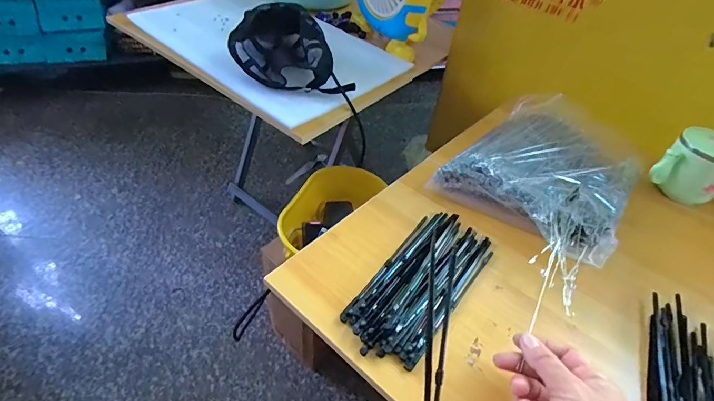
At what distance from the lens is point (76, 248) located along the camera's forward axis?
1025 mm

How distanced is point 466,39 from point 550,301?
0.538 meters

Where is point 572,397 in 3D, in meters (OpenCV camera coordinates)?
(0.148, 0.136, 0.267)

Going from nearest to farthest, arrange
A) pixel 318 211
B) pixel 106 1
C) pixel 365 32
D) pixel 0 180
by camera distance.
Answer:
pixel 318 211
pixel 365 32
pixel 0 180
pixel 106 1

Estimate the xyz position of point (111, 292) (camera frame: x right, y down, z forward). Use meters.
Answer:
(-0.592, 0.222, 0.939)

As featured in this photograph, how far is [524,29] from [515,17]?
1.33 inches

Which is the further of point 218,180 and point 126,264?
point 218,180

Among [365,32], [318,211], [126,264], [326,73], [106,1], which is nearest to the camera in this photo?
[326,73]

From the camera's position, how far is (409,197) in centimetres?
49.1

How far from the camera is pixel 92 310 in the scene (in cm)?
89.8

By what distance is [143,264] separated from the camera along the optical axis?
1.003 m

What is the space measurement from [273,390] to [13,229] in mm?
828

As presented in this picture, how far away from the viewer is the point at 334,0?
1088 mm

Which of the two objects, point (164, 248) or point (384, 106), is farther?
point (384, 106)

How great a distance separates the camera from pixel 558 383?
0.281m

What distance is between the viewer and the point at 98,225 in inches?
42.52

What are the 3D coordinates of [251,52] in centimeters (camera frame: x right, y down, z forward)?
(-18.5, -25.9, 68.3)

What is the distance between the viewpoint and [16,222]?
1.050m

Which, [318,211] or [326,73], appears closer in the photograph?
[326,73]

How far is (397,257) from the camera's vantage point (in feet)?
1.398

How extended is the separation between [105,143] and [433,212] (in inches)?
51.08

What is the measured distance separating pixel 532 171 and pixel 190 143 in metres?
1.231

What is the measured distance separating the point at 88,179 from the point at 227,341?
719 mm
